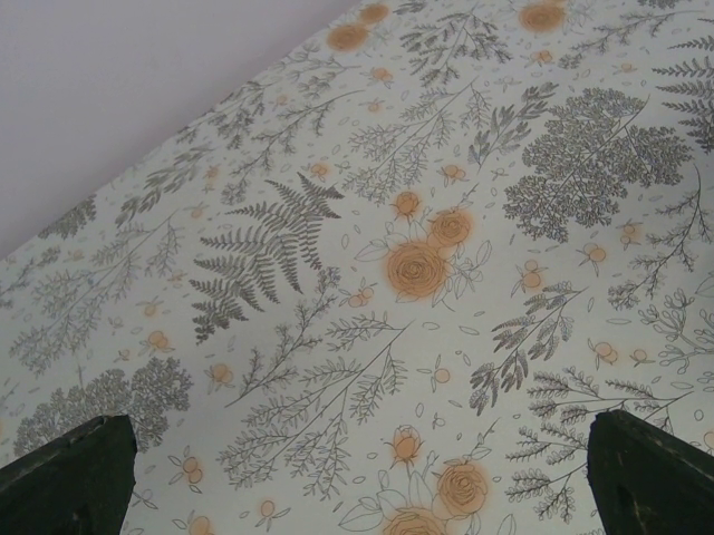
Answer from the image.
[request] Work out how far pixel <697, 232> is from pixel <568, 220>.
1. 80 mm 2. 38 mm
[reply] 1
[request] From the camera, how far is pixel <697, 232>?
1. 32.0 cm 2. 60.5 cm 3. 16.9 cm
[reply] 1
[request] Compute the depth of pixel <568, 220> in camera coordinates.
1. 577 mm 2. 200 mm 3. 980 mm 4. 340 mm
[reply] 4
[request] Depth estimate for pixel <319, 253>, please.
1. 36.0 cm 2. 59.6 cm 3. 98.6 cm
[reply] 1
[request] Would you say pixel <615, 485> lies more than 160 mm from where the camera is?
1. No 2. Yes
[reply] 1
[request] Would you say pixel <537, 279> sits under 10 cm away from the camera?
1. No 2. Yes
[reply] 1
